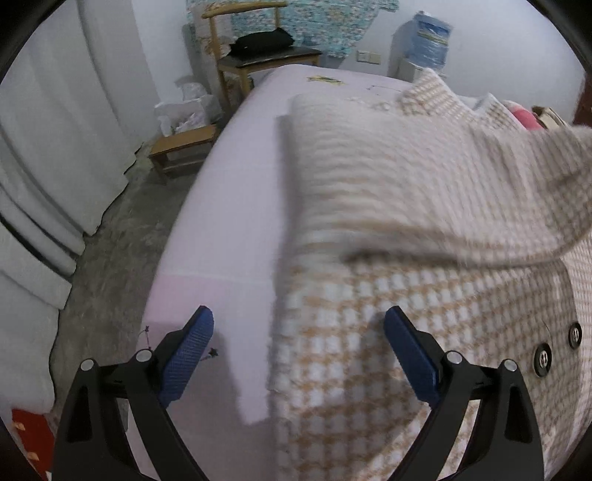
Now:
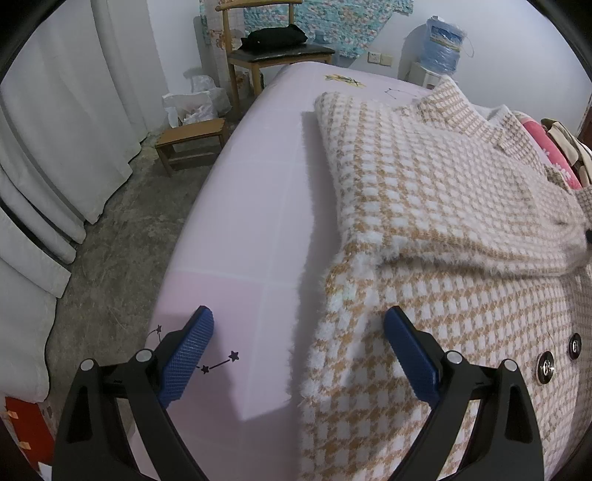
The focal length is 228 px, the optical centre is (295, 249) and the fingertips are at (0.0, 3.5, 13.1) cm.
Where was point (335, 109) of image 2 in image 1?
[306, 110]
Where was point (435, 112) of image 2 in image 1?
[417, 105]
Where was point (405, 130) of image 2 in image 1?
[379, 125]
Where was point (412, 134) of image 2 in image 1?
[387, 129]
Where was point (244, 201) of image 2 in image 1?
[222, 205]
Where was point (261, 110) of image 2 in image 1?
[241, 116]
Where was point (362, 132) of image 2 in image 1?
[332, 130]
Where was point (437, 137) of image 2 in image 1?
[414, 131]
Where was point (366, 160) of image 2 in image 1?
[334, 157]
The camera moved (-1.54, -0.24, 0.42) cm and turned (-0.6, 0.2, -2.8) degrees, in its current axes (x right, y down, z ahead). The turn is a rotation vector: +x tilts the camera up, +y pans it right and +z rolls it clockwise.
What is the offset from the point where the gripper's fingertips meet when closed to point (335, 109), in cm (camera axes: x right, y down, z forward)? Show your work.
In image 1: (306, 110)
Lens distortion: too large to triangulate
Depth: about 16.2 cm
Right of the camera: about 3.3 cm
Down from the camera: about -11.6 cm
Offset = (right, down, depth) - fingertips = (3.3, -11.6, 16.2) - (0.0, 3.5, 13.1) = (3.3, -15.1, 3.1) cm
Between the fingers? no
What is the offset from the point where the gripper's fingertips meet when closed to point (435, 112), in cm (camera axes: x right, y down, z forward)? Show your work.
In image 1: (417, 105)
Lens distortion: too large to triangulate
Depth: about 19.5 cm
Right of the camera: about 16.5 cm
Down from the camera: about -16.1 cm
Offset = (right, down, depth) - fingertips = (16.5, -16.1, 19.5) - (0.0, 3.5, 13.1) = (16.5, -19.6, 6.4) cm
Between the fingers? no
